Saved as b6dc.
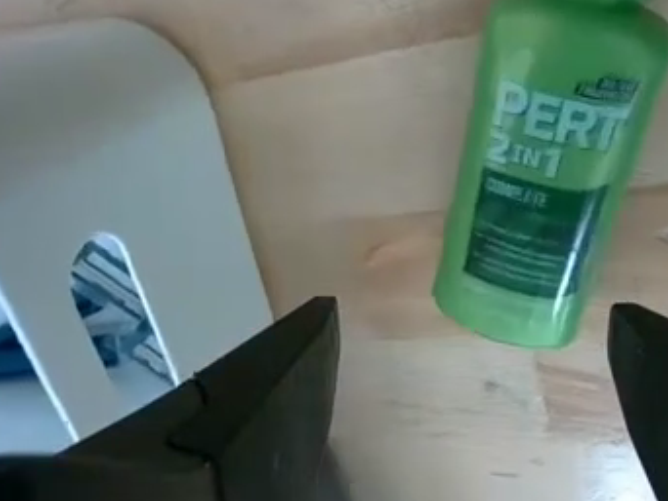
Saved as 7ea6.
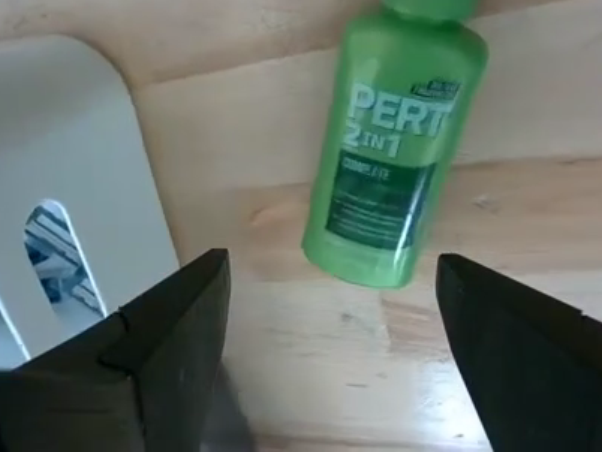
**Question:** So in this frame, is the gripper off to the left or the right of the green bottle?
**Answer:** left

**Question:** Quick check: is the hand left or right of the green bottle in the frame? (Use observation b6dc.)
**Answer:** left

